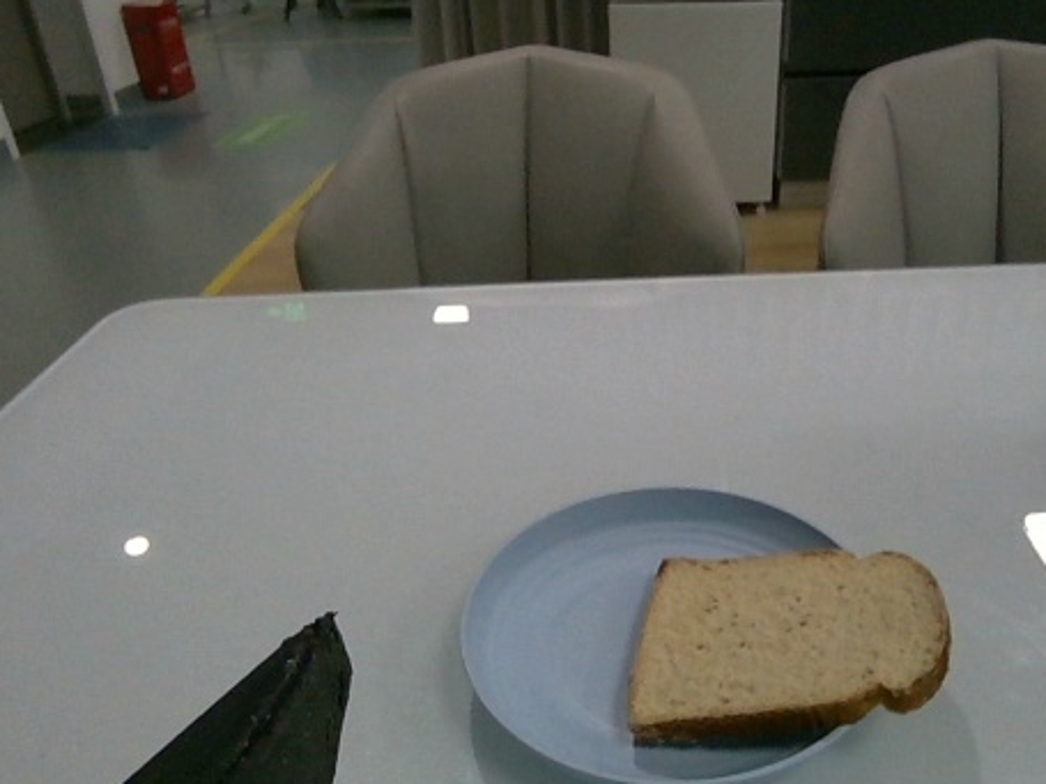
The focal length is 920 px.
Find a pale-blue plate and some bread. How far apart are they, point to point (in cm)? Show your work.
Pale-blue plate: pixel (555, 624), depth ≈ 46.0 cm
Bread: pixel (782, 644), depth ≈ 40.2 cm
Gap across the image ≈ 10.3 cm
Depth gap = 46.0 − 40.2 = 5.8 cm
Total distance = √(gap across the image² + depth gap²) = √(10.3² + 5.8²) = 11.8 cm
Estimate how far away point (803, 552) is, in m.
0.454
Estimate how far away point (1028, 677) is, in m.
0.424
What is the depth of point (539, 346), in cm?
75.1
